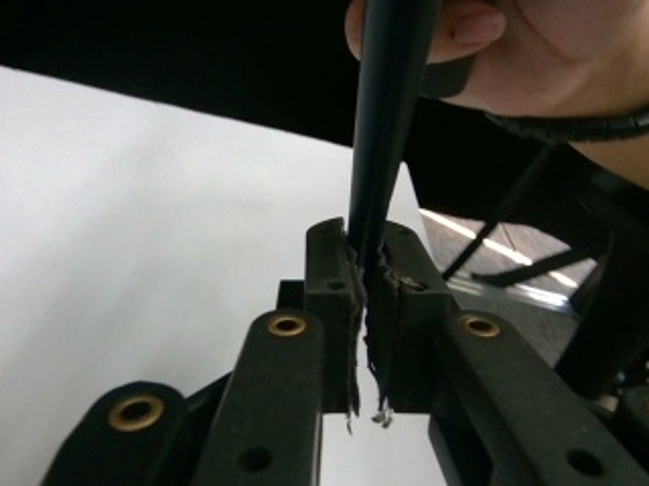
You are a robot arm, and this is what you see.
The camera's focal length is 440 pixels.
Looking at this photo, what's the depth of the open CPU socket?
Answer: Not visible.
Is the dark handle or the surface at (615, 201) the nearer one?
Answer: The dark handle.
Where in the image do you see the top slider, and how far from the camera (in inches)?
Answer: Not in the image.
Distance of the surface at (278, 335) from the lens?
Answer: 2.8 in.
i need the depth for the surface at (149, 355)
Answer: 8.4 in.
